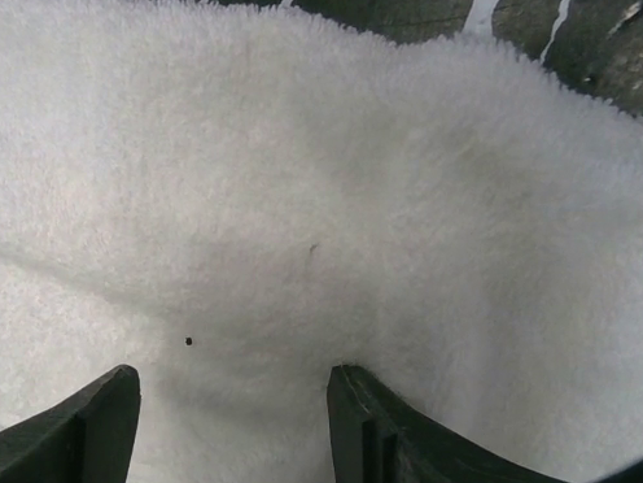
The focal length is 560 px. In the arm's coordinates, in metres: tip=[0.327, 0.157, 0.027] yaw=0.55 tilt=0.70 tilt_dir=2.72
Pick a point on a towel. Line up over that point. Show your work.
Towel: at (51, 187)
Spot straight below the gripper: (251, 360)
Offset right in the image ≈ -0.067 m
Offset up in the image ≈ 0.045 m
Image right, in the arm's axes = (cos(yaw), sin(yaw)) = (cos(0.55), sin(0.55)) = (0.853, 0.523)
Image up, in the arm's axes = (-sin(yaw), cos(yaw)) = (-0.523, 0.853)
Move = offset right · image right + offset up · image up = -0.067 · (0.853, 0.523) + 0.045 · (-0.523, 0.853) = (-0.081, 0.003) m
New position = tip + move = (0.327, 0.157) + (-0.081, 0.003) = (0.246, 0.160) m
Length of the move = √((-0.081)² + 0.003²) = 0.081 m
Already lined up (within 0.02 m)? 0.081 ≥ 0.02, so no
